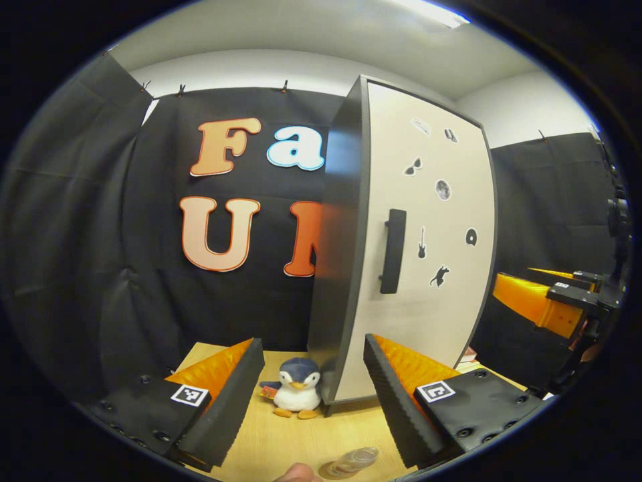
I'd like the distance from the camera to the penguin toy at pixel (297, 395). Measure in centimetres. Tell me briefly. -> It's 40.2 cm away.
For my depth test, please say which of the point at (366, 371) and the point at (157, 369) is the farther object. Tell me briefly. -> The point at (157, 369).
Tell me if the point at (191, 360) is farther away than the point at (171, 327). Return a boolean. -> false
